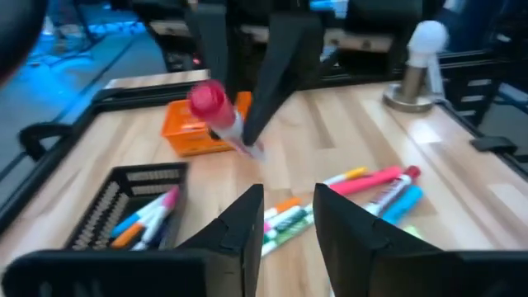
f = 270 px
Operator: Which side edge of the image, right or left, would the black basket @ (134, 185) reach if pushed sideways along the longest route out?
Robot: right
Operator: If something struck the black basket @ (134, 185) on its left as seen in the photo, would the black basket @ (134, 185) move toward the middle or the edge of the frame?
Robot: the middle
